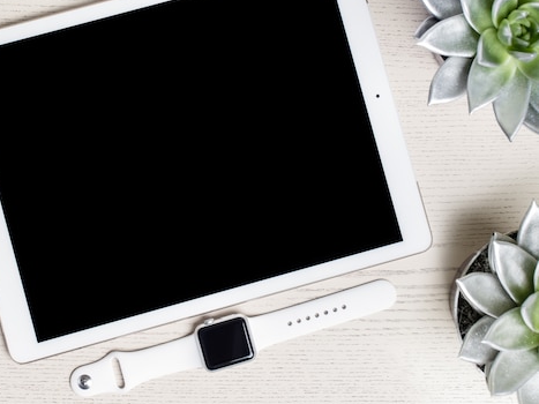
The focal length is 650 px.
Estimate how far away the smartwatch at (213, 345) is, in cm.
58.4
